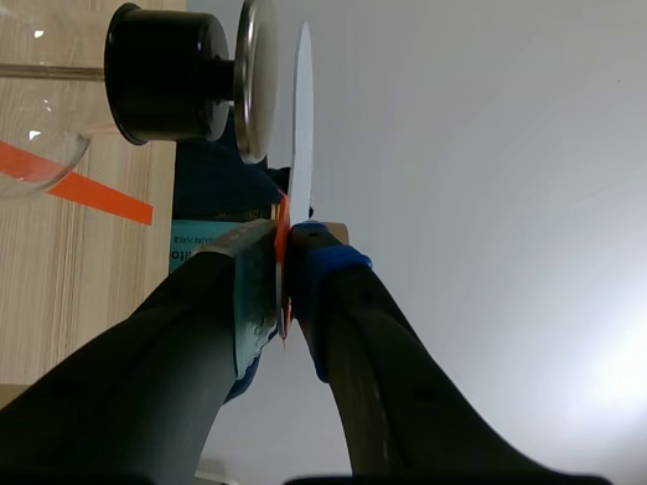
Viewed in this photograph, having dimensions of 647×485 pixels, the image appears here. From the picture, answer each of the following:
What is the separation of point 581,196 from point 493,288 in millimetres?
331

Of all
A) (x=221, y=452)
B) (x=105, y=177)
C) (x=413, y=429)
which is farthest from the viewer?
(x=221, y=452)

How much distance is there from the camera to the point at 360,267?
4.00 inches

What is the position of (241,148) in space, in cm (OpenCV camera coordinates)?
(-2.2, -2.6, 13.2)

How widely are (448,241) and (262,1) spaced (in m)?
1.13

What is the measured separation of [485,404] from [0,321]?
5.403 ft

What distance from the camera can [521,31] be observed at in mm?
903

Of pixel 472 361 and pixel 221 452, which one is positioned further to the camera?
pixel 221 452

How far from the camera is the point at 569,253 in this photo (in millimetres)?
1209

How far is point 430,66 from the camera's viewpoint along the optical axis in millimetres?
948

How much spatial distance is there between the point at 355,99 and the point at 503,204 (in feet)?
1.43

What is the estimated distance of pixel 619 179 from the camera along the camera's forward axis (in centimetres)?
107.8

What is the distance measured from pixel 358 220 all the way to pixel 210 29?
1.05 m

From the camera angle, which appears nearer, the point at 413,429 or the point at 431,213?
the point at 413,429

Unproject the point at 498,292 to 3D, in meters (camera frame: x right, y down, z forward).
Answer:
(0.474, 0.134, 1.304)

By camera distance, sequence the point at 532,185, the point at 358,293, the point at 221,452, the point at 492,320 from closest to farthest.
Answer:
the point at 358,293 → the point at 532,185 → the point at 492,320 → the point at 221,452

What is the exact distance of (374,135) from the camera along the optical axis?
103.8 centimetres

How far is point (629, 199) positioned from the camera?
110.5 cm

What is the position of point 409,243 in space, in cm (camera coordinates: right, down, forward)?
(21.6, 0.3, 121.7)

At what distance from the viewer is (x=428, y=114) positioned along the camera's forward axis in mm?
1006

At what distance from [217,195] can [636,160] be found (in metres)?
0.95

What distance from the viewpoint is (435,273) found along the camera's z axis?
1275 mm

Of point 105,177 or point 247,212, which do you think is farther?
point 247,212
